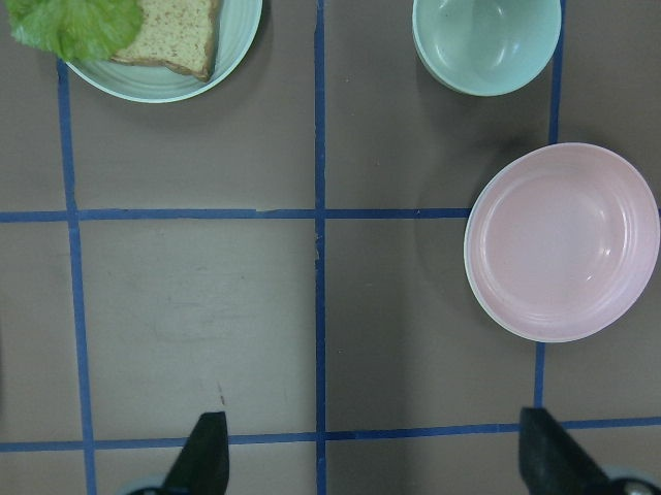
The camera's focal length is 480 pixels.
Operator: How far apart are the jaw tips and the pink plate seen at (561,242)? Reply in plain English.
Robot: The gap is 0.418 metres.
